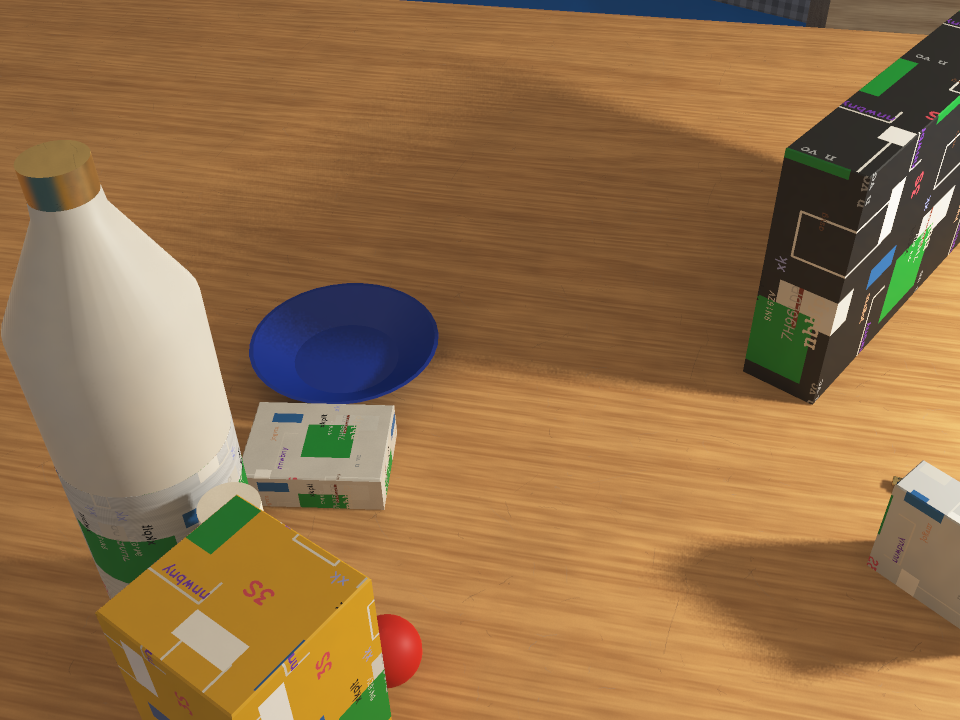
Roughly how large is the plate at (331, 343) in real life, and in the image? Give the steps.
True span ≈ 14.0 cm
Opposite edges: (250, 343), (437, 343)
Span in pixels = 437 − 250 = 187 px
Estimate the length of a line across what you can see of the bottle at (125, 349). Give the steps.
True span ≈ 8.5 cm
Opposite edges: (24, 392), (206, 316)
Span in pixels = √((206 − 24)² + (392 − 316)²) = 197 px
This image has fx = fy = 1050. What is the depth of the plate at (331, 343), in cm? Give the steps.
Depth = focal length × true span ÷ span in pixels = 1050 × 14.0 ÷ 187 = 78.6 cm
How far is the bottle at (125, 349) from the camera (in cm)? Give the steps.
Depth = focal length × true span ÷ span in pixels = 1050 × 8.5 ÷ 197 = 45.3 cm
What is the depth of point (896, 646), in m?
0.602
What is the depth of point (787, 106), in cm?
108.9
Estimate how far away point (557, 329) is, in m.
0.823
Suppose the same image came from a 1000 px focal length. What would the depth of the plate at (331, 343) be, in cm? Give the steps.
Depth = focal length × true span ÷ span in pixels = 1000 × 14.0 ÷ 187 = 74.9 cm
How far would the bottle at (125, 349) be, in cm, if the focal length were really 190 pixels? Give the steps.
Depth = focal length × true span ÷ span in pixels = 190 × 8.5 ÷ 197 = 8.2 cm
